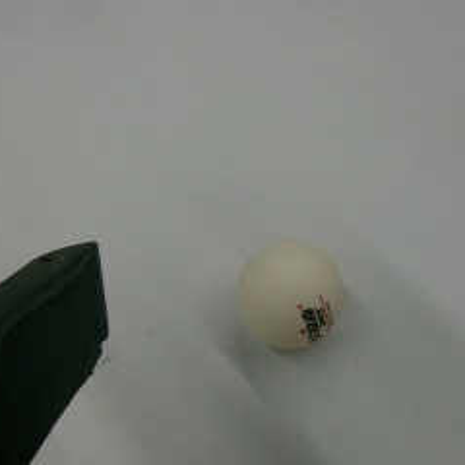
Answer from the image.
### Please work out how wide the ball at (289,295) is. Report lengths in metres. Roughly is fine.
It's about 0.04 metres across.

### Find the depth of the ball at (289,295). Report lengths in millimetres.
Around 139 millimetres.

